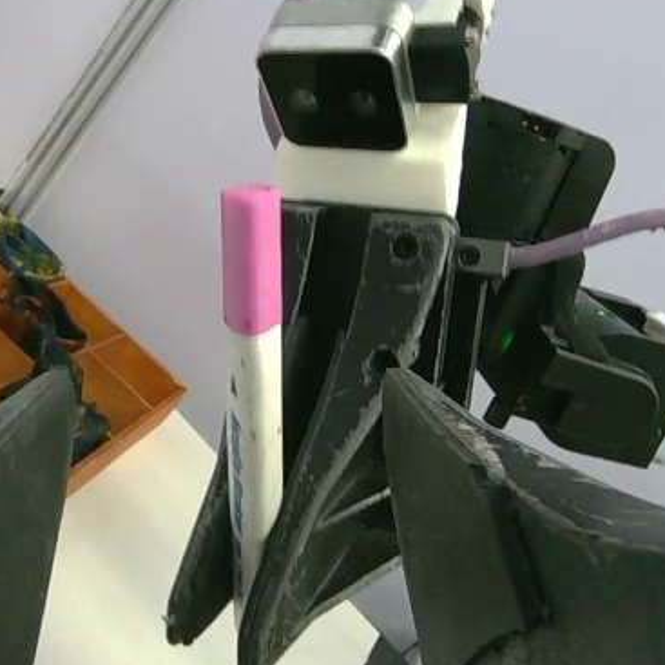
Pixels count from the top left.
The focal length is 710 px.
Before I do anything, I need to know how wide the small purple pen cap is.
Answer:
12 millimetres
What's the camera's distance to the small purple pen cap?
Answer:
139 millimetres
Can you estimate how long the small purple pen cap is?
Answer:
31 millimetres
